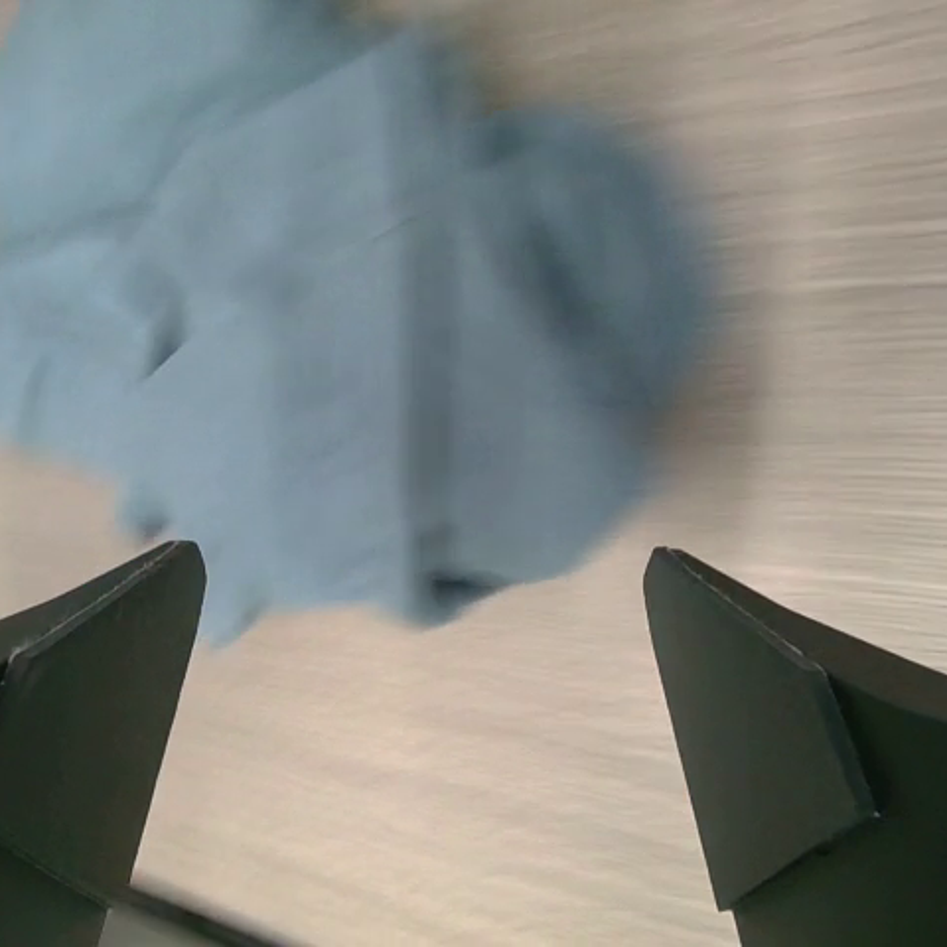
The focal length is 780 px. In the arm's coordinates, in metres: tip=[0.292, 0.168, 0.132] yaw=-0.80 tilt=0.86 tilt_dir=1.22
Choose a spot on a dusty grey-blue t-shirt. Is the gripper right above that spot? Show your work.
Dusty grey-blue t-shirt: at (334, 356)
Where the gripper would land: (577, 494)
Error right in the image ~ -0.095 m
Error up in the image ~ 0.044 m
Image right, in the arm's axes = (cos(yaw), sin(yaw)) = (cos(-0.80), sin(-0.80)) = (0.697, -0.717)
Image up, in the arm's axes = (-sin(yaw), cos(yaw)) = (0.717, 0.697)
Move = error right * image right + error up * image up = -0.095 * (0.697, -0.717) + 0.044 * (0.717, 0.697) = (-0.035, 0.099) m
Goal = tip + move = (0.292, 0.168) + (-0.035, 0.099) = (0.257, 0.267) m
Length of the move = sqrt((-0.035)**2 + 0.099**2) = 0.105 m
Lined up (within 0.02 m)? 0.105 >= 0.02, so no
